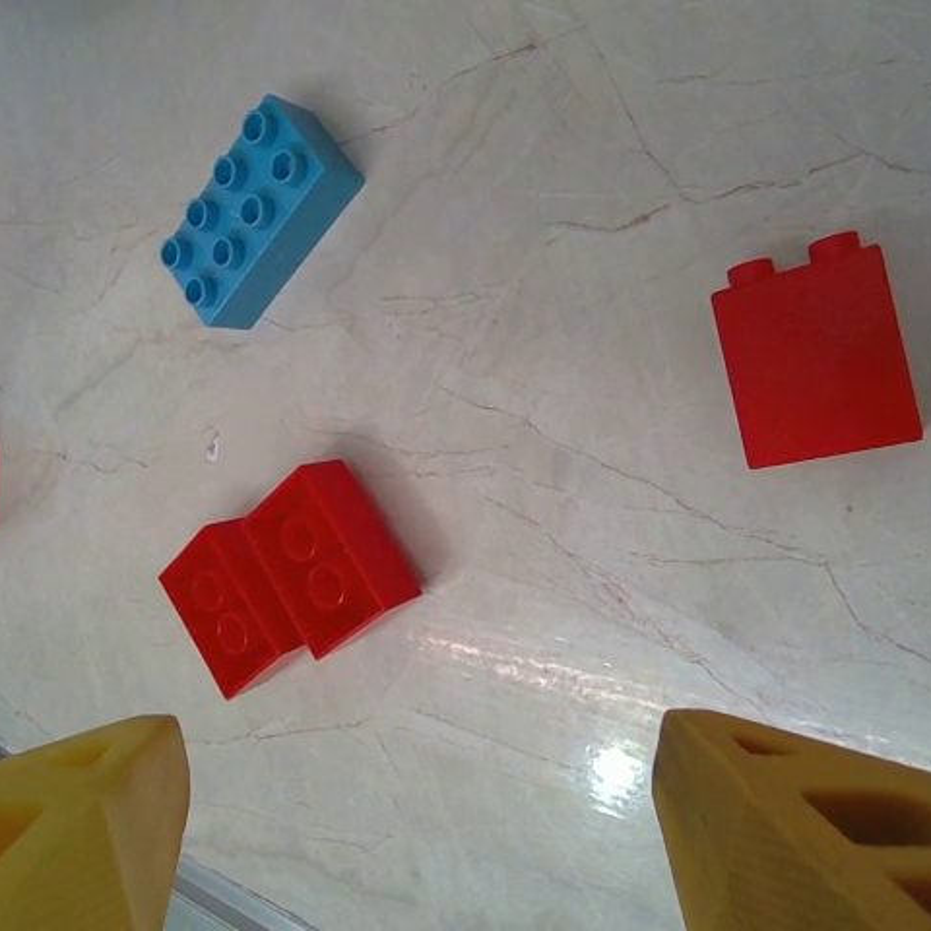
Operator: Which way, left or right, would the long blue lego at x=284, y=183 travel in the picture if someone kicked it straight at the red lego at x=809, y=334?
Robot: right
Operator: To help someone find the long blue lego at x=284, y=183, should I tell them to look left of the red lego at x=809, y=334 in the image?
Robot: yes
